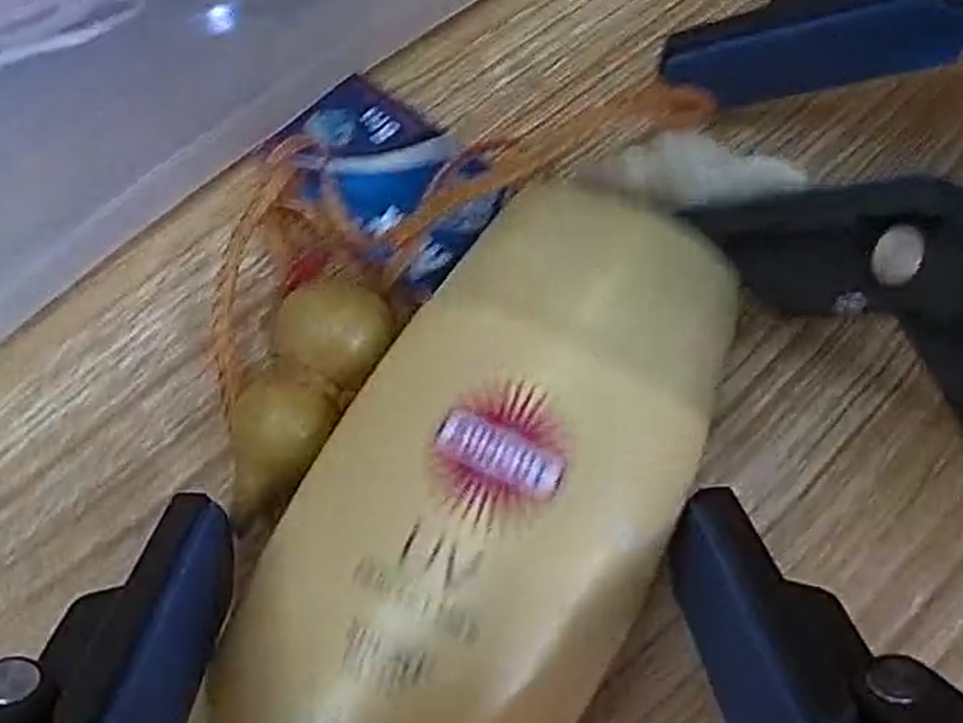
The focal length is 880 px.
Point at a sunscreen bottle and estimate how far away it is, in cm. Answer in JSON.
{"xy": [472, 578], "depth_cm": 9.7}
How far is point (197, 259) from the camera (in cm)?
15.5
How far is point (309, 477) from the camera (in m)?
0.12
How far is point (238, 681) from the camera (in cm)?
9.7
